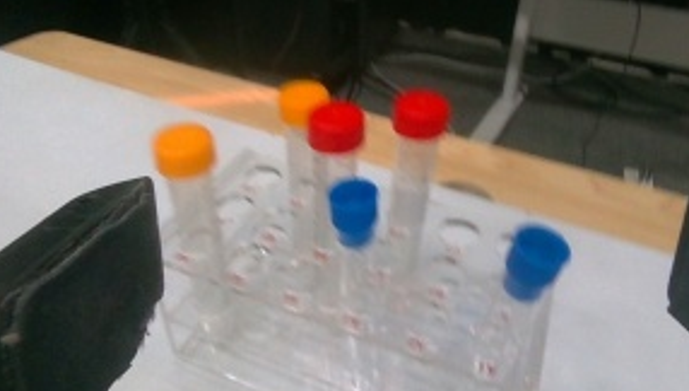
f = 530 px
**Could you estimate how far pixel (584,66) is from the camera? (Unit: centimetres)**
It's 191.2 cm away.

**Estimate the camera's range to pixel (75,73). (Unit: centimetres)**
Its depth is about 54.7 cm.

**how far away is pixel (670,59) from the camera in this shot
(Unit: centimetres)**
Looks like 141.7 cm.

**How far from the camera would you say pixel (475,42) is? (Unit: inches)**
That's 84.4 in.

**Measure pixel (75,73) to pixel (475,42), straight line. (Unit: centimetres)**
187.2 cm

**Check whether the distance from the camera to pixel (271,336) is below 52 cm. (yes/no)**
yes

